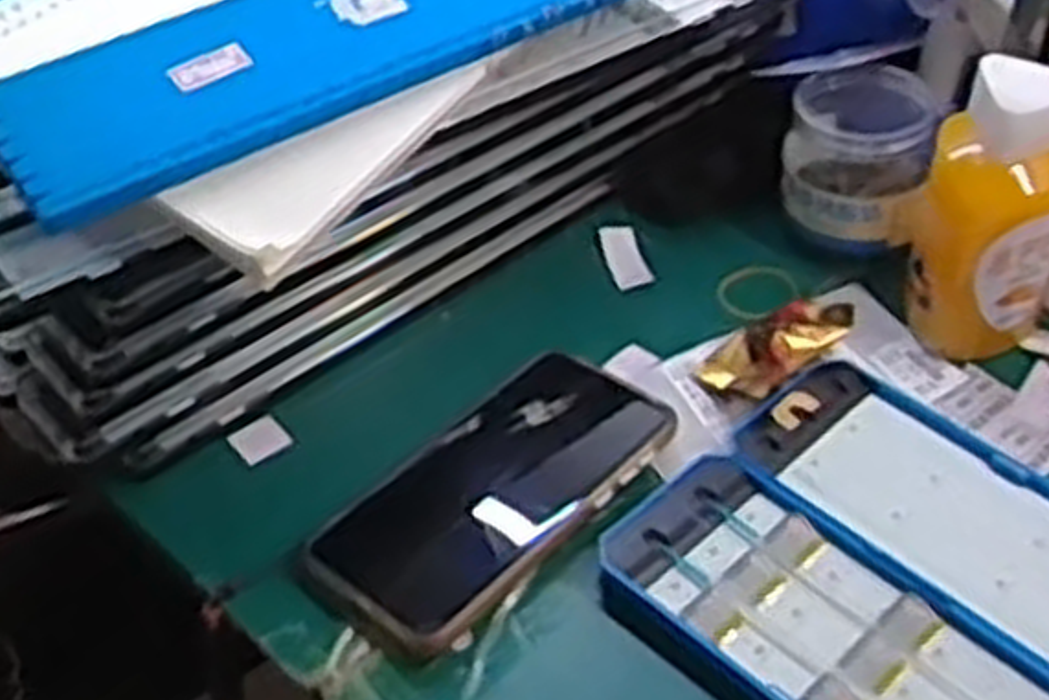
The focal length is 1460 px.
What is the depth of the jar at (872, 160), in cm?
78.1
